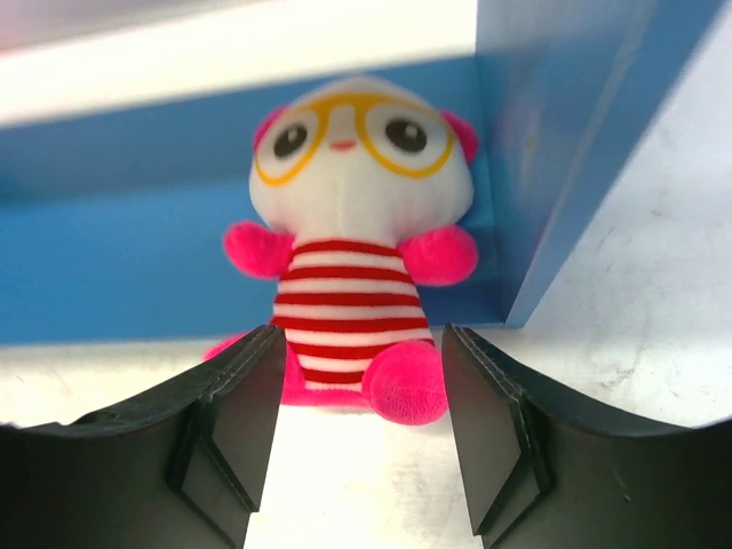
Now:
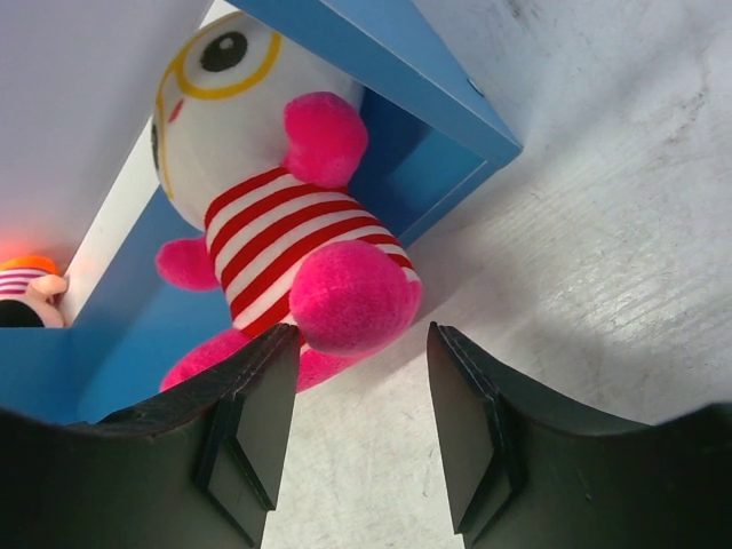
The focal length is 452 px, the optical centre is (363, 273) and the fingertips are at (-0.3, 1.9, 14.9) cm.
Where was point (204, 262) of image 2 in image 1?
[273, 259]
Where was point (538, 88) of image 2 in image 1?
[551, 295]
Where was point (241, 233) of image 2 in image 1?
[342, 283]
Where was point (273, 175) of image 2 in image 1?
[390, 253]
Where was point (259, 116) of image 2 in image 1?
[403, 202]
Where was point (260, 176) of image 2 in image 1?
[381, 247]
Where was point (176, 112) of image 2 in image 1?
[344, 147]
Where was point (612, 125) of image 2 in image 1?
[579, 353]
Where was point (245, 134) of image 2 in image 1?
[387, 208]
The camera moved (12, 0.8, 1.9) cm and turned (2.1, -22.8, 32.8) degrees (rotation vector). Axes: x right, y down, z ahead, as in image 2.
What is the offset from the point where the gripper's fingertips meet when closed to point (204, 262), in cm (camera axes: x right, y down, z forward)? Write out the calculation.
In image 1: (273, 259)
Lens distortion: small
Without the rotation = (273, 259) rotated by (-2.1, 22.8, -32.8) degrees = (457, 275)
Parallax in x = 457 - 204 = 253 px
Pixels from centre = 457 - 363 = 94 px
Depth = (focal length · move right - pixels from centre · move ahead) / parallax = (452 · 12 - 94 · 1.9) / 253 = (5424 - 178.6) / 253 = 5245.4 / 253 = 20.7 cm
Right of the camera = (x - centre x) · depth / focal length = (204 - 363) · 20.7 / 452 = -7.3 cm
Down from the camera = (y - centre y) · depth / focal length = (262 - 273) · 20.7 / 452 = -0.5 cm
From the fingertips = (right, down, depth) - fingertips = (-7.3, -0.5, 20.7) - (-0.3, 1.9, 14.9) = (-7.0, -2.4, 5.8) cm
Is that point where the fingertips would close? no
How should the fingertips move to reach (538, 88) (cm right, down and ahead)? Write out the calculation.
In image 1: (551, 295)
Lens distortion: small
Without the rotation = (551, 295) rotated by (-2.1, 22.8, -32.8) degrees = (787, 122)
Parallax in x = 787 - 538 = 249 px
Pixels from centre = 787 - 363 = 424 px
Depth = (focal length · move right - pixels from centre · move ahead) / parallax = (452 · 12 - 424 · 1.9) / 249 = (5424 - 805.6) / 249 = 4618.4 / 249 = 18.5 cm
Right of the camera = (x - centre x) · depth / focal length = (538 - 363) · 18.5 / 452 = 7.2 cm
Down from the camera = (y - centre y) · depth / focal length = (88 - 273) · 18.5 / 452 = -7.6 cm
From the fingertips = (right, down, depth) - fingertips = (7.2, -7.6, 18.5) - (-0.3, 1.9, 14.9) = (7.5, -9.5, 3.6) cm
Is that point where the fingertips would close? no
